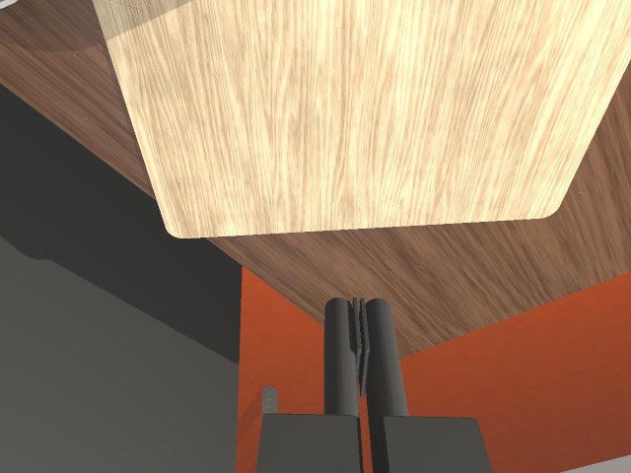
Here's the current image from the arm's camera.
Work out how far point (115, 343) is from the camera's viewpoint. Answer: It's about 66.2 cm away.
Distance between point (507, 277) and point (87, 338) please Answer: Looks like 50.3 cm.
Which lies at the greater depth: point (207, 398) or point (214, 33)? Answer: Point (207, 398) is deeper.
For the log: distance between point (207, 398) and point (184, 354)? Answer: Close to 7.4 cm.
Check the photo: how much farther is point (184, 354) than point (48, 254)? Answer: Around 12.7 cm deeper.
Point (507, 277) — depth? Answer: It's 55.7 cm away.
Depth to point (87, 338), please. Answer: It's roughly 62.9 cm from the lens.
